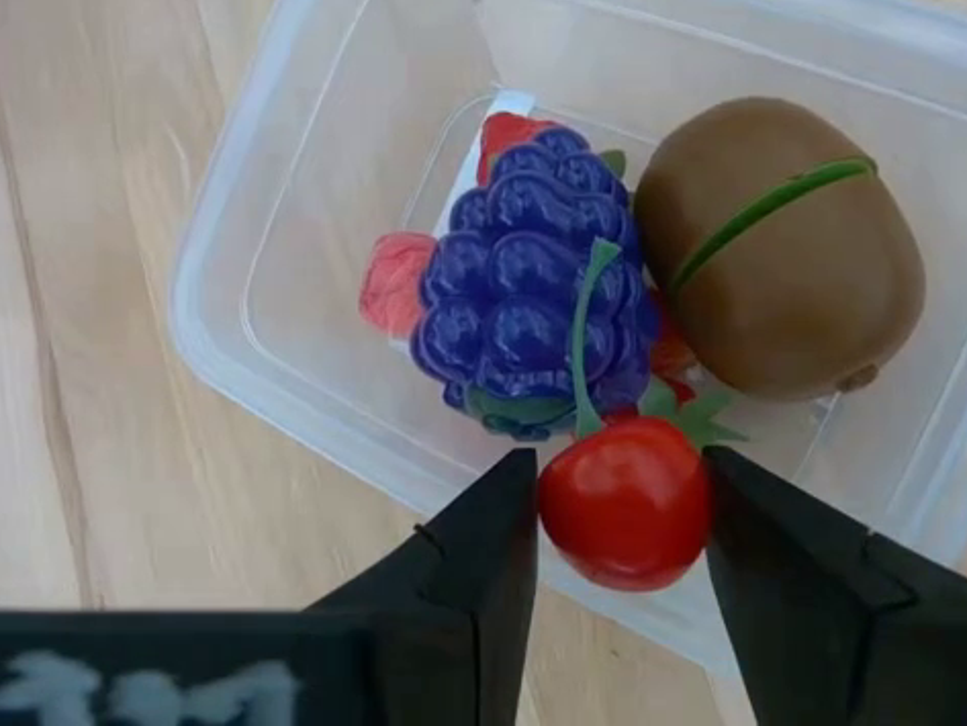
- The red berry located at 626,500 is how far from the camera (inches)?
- Around 3.6 inches
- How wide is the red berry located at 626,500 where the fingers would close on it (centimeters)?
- Around 2.5 centimeters
